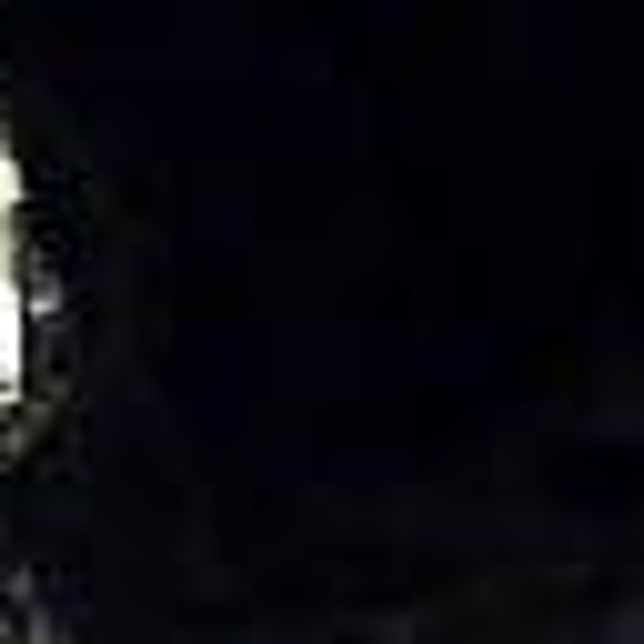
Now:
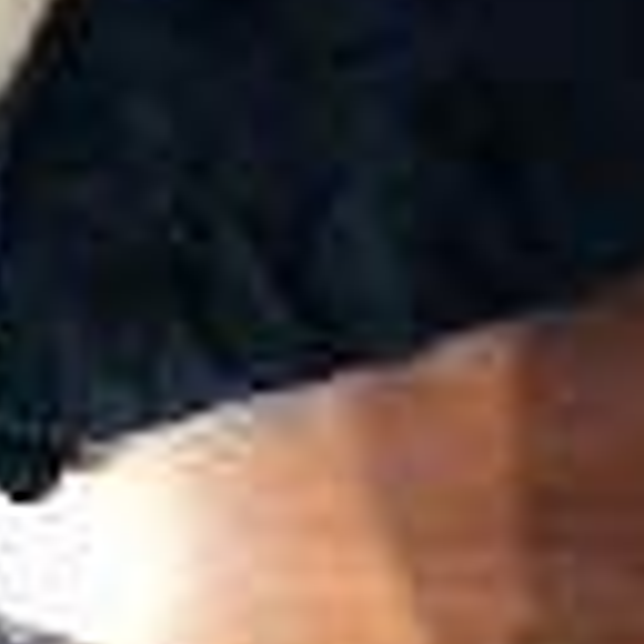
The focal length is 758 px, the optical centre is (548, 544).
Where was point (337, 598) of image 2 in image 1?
out of view
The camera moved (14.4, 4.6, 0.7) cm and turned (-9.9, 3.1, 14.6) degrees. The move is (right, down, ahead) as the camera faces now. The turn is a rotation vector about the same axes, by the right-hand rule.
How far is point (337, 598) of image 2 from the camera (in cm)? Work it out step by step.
In image 1: out of view, so can't triangulate
Depth by eye ≈ 35.5 cm
